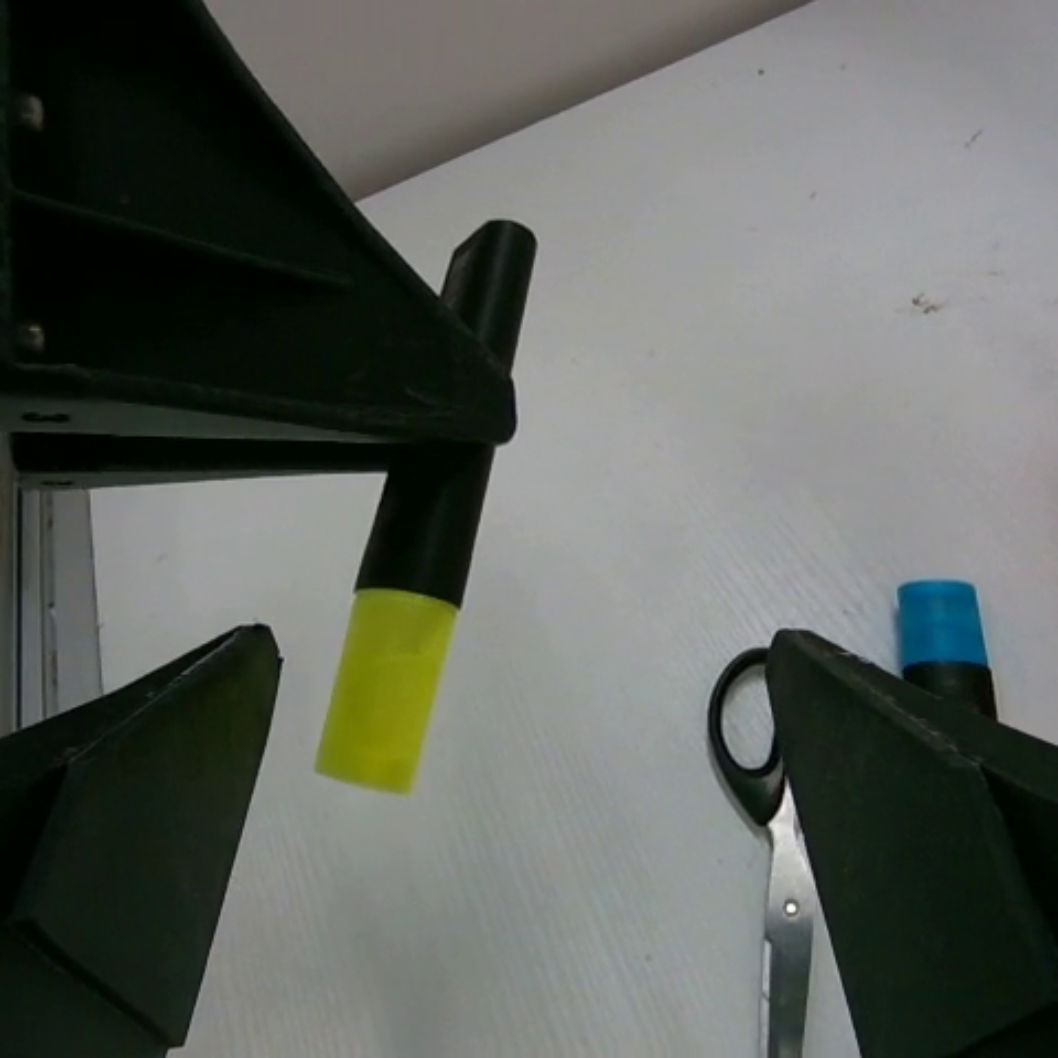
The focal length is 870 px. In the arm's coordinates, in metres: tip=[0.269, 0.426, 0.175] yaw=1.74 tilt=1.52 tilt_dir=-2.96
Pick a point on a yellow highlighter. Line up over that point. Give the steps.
Yellow highlighter: at (404, 662)
Spot straight below the gripper: (631, 906)
Offset right in the picture ≈ -0.019 m
Offset up in the picture ≈ -0.004 m
Picture right, in the arm's axes = (cos(yaw), sin(yaw)) = (cos(1.74), sin(1.74)) = (-0.168, 0.986)
Picture up, in the arm's axes = (-sin(yaw), cos(yaw)) = (-0.986, -0.168)
Move = offset right × picture right + offset up × picture up = -0.019 × (-0.168, 0.986) + (-0.004) × (-0.986, -0.168) = (0.007, -0.018) m
New position = tip + move = (0.269, 0.426) + (0.007, -0.018) = (0.276, 0.408) m
Distance to move = √(0.007² + (-0.018)²) = 0.019 m
Lined up before the move (within 0.02 m)? 0.019 < 0.02, so yes
